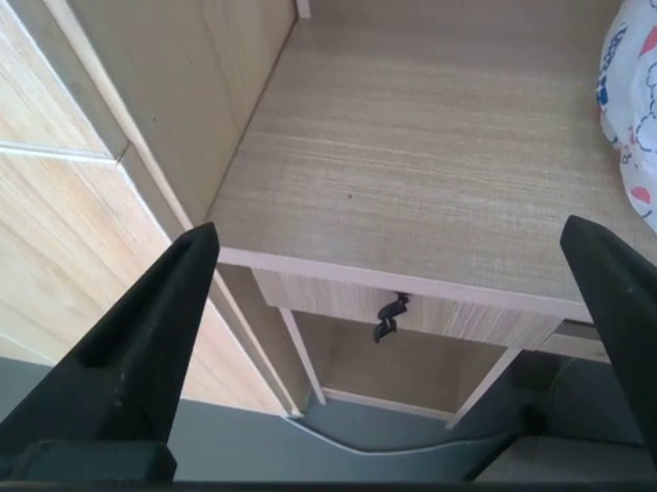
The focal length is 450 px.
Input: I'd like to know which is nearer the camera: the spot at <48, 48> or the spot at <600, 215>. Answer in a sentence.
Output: That's the spot at <48, 48>.
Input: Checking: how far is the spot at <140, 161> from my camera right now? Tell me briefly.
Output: 30.2 centimeters.
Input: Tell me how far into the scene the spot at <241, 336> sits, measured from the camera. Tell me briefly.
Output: 54.9 centimeters or so.
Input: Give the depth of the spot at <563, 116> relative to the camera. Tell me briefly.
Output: Somewhere near 43.4 centimeters.
